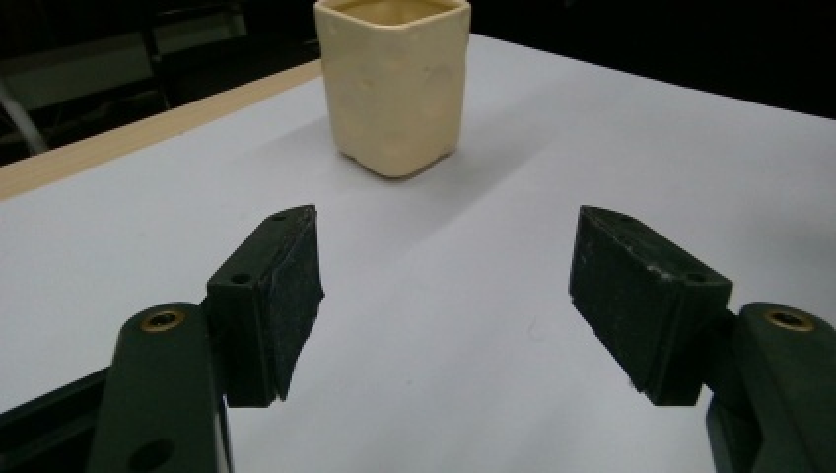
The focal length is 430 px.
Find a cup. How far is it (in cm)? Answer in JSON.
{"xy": [395, 79], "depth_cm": 25.8}
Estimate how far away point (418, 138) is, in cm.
29.6
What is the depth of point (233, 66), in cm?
104.8
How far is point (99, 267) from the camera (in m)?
0.252
